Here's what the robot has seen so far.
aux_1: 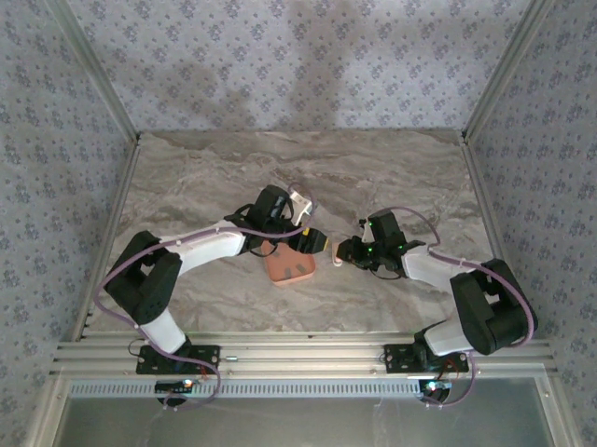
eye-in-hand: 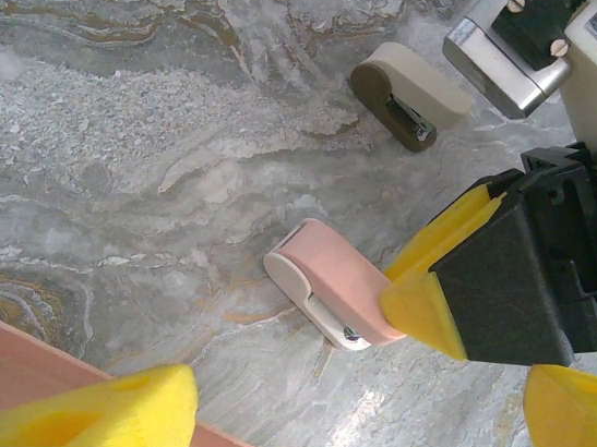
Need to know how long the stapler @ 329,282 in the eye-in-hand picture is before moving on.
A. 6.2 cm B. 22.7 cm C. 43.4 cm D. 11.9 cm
A

